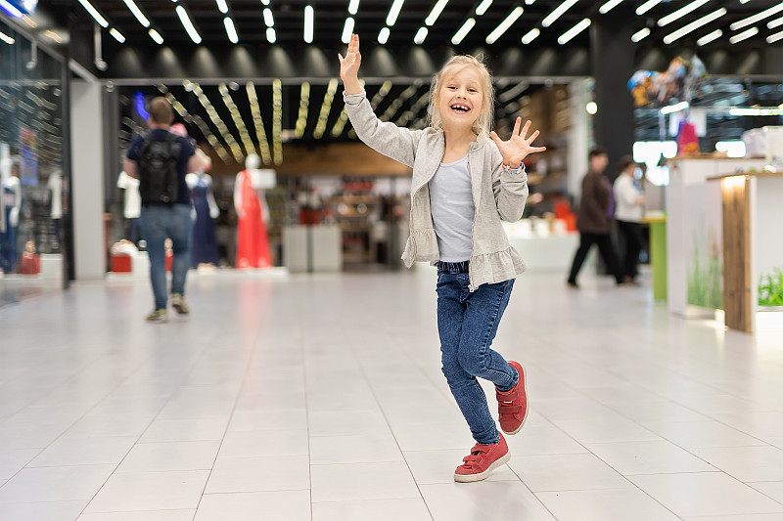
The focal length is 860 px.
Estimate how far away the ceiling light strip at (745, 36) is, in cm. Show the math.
Endpoints: (729, 42), (758, 28)
True size: about 41.0 cm
Size in pixels = sqrt((758 - 729)^2 + (42 - 28)^2) = 32 px
Depth = focal length * true size / size in pixels = 860 * 41.0 / 32 = 1101.9 cm
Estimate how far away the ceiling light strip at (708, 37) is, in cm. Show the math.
Endpoints: (697, 44), (722, 31)
True size: about 37.1 cm
Size in pixels = sqrt((722 - 697)^2 + (44 - 31)^2) = 28 px
Depth = focal length * true size / size in pixels = 860 * 37.1 / 28 = 1139.5 cm
